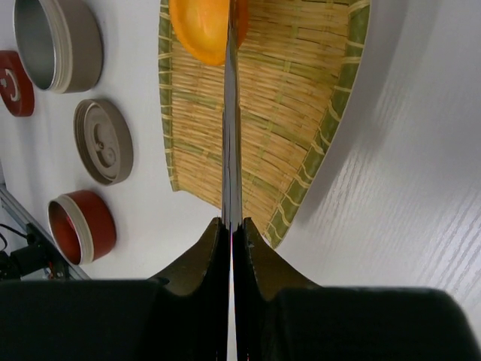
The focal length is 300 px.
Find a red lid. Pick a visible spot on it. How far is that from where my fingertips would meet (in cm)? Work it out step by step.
Where the fingertips would meet: at (233, 223), depth ≈ 14.9 cm
Red lid: at (16, 86), depth ≈ 51.5 cm
Ahead = object depth - fingertip depth = 51.5 - 14.9 = 36.6 cm
Right of the fingertips ≈ -39.3 cm
Down from the fingertips ≈ -19.1 cm
Total distance = sqrt(ahead^2 + right^2 + down^2) = sqrt(36.6^2 + (-39.3)^2 + (-19.1)^2) = 57.0 cm
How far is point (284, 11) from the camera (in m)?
0.198
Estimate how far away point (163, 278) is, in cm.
7.4
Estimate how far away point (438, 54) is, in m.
0.163
